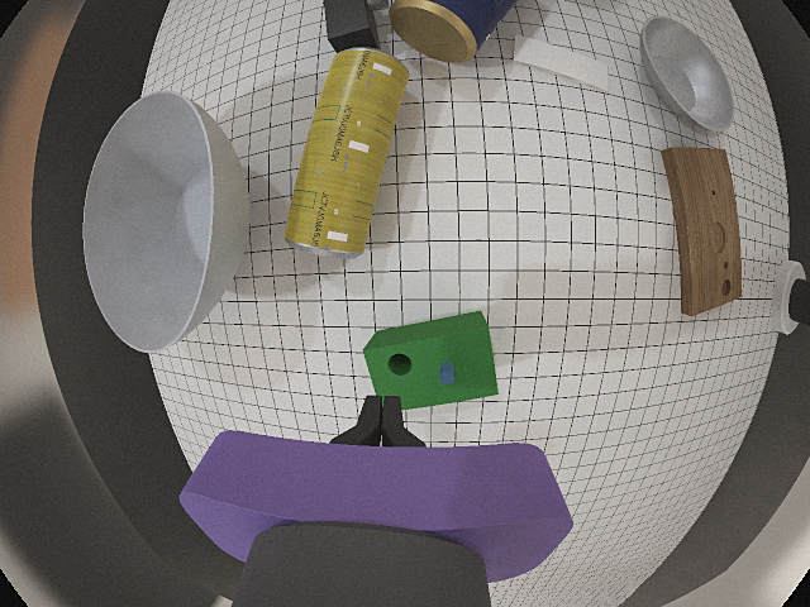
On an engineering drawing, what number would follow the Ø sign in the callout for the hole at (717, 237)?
1.1 inches

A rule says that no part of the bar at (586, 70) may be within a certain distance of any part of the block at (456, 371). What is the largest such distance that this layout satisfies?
7.6 inches

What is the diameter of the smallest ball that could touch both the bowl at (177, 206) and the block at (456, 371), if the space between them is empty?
3.8 inches

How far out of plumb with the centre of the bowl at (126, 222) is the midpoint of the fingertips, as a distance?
7.9 inches

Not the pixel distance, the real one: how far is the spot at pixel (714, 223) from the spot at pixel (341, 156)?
11.8 inches

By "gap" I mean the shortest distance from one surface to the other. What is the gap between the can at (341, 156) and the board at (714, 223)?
8.1 inches

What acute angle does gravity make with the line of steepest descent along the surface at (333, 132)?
90°

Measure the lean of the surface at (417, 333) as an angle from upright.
0°

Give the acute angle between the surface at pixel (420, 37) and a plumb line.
0°

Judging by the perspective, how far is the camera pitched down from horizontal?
76°

